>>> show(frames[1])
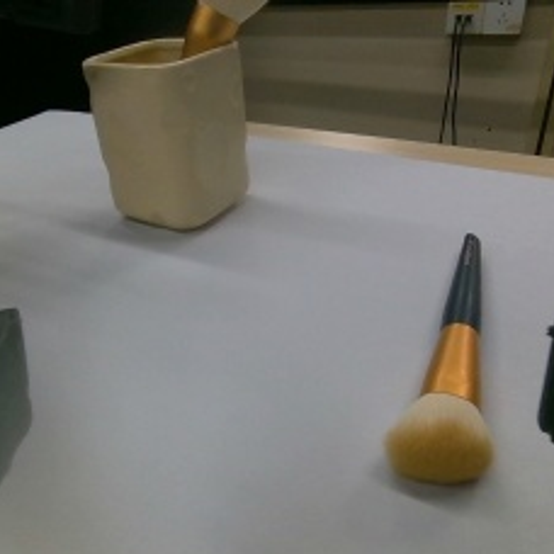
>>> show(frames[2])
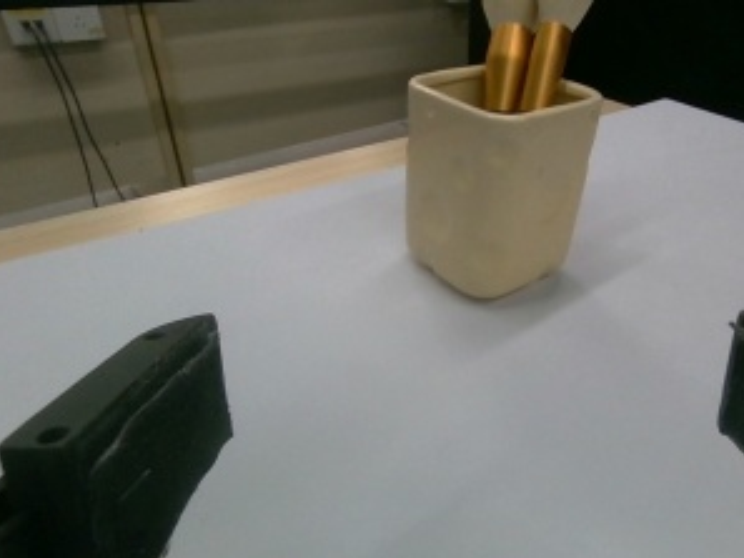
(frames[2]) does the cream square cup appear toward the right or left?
right

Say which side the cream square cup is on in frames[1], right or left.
left

